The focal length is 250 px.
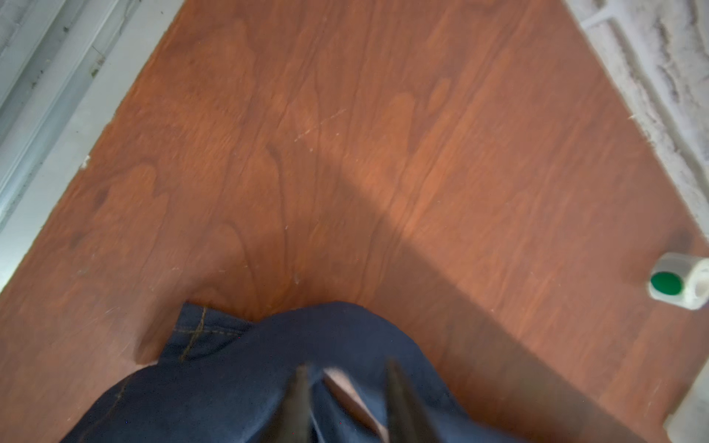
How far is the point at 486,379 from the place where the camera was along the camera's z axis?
0.787ft

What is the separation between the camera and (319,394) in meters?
0.176

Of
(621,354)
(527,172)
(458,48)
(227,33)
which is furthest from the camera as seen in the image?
(621,354)

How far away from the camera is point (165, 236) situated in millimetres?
148

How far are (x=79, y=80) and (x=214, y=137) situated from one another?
84 mm

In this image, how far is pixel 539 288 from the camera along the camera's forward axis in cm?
24.0

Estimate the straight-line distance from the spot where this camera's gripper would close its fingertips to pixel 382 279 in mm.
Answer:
103

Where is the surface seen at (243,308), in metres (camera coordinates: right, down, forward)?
(-0.070, 0.049, 0.167)

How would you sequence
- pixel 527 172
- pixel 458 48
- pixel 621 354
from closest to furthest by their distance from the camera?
pixel 458 48 → pixel 527 172 → pixel 621 354

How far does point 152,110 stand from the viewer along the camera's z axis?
138 millimetres

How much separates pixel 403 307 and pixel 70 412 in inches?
8.77

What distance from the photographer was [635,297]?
0.931ft

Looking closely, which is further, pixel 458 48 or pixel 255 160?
pixel 458 48

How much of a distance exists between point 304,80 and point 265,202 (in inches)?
2.98

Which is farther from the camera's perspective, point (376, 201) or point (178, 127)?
point (376, 201)

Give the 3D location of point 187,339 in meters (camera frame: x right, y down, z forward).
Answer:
(-0.102, 0.065, 0.157)

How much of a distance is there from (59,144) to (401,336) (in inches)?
10.02

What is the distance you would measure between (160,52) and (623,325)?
0.487 metres

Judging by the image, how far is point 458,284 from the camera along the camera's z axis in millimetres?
213

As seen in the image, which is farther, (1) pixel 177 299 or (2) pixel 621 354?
(2) pixel 621 354

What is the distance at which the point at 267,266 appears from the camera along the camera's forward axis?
167mm

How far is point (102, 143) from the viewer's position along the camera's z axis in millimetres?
134

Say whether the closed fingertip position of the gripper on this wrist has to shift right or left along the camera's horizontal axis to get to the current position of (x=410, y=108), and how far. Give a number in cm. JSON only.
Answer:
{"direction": "right", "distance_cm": 4.5}

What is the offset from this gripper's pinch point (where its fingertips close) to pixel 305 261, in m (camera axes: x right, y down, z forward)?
(-0.029, -0.030, 0.079)

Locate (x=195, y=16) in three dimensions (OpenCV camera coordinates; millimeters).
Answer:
(-84, -110, 136)

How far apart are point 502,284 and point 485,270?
2.4cm

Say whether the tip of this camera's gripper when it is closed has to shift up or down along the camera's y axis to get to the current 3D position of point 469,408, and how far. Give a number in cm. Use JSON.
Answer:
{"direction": "down", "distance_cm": 11.0}
